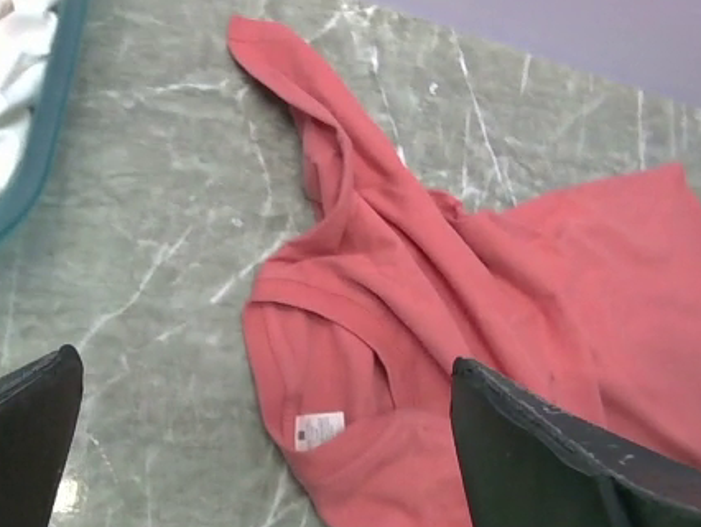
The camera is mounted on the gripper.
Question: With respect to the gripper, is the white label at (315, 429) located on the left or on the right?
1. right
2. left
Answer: 1

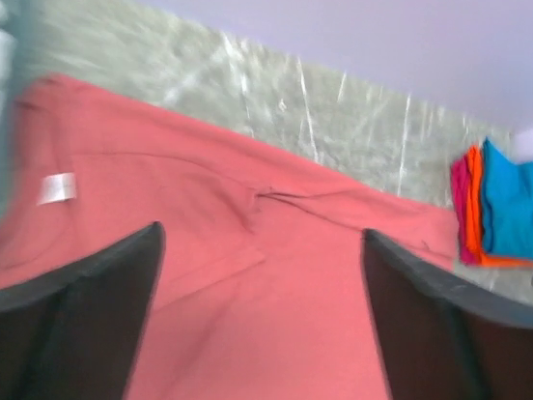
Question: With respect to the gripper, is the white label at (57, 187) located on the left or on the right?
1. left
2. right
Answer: 1

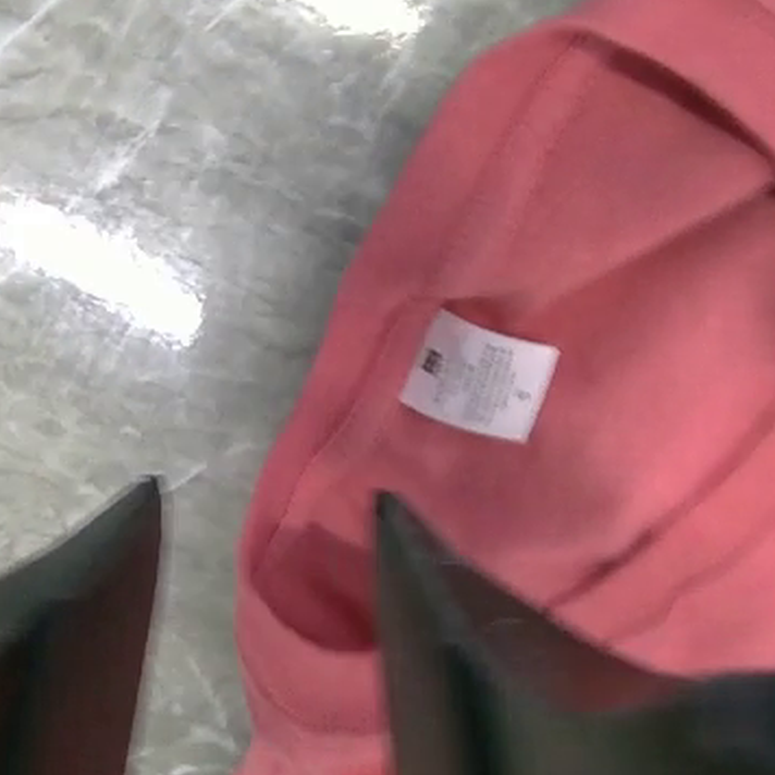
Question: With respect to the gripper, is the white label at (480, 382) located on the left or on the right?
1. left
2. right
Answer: 2

